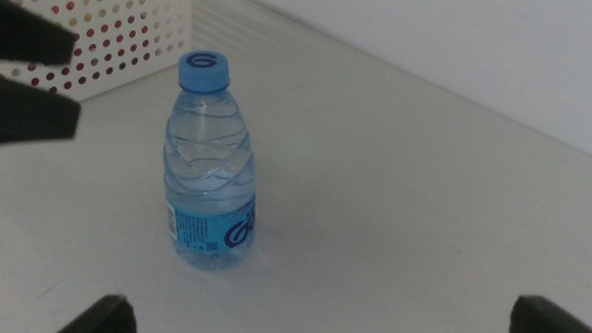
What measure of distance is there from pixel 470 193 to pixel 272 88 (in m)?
0.240

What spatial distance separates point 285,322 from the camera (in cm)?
43.5

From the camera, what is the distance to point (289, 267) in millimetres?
474

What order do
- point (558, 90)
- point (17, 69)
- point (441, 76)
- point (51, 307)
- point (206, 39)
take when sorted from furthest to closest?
1. point (206, 39)
2. point (441, 76)
3. point (558, 90)
4. point (17, 69)
5. point (51, 307)

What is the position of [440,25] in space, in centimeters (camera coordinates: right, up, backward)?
(15.3, 15.0, -66.4)

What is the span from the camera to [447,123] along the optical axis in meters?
0.636

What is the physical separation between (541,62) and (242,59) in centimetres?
31.8

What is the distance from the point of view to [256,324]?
43.2cm

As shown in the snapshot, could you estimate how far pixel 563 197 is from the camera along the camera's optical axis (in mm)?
554

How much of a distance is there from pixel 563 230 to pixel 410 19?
0.943ft

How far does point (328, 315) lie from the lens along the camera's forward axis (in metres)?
0.440

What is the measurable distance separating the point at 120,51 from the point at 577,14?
1.438 feet

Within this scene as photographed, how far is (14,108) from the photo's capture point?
0.958 ft

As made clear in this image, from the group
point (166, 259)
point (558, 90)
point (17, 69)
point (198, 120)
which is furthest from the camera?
point (558, 90)

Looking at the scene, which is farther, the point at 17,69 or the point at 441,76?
the point at 441,76

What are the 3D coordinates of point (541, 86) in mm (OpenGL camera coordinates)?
(241, 79, -614)

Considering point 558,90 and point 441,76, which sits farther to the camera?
point 441,76

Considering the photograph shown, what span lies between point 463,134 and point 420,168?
0.254ft

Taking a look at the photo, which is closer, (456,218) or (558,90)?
(456,218)

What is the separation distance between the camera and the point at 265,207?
0.524 metres

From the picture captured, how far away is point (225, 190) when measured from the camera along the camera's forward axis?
422 millimetres

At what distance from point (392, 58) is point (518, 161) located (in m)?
0.207

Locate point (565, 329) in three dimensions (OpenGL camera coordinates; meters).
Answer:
(0.042, -0.026, -0.099)
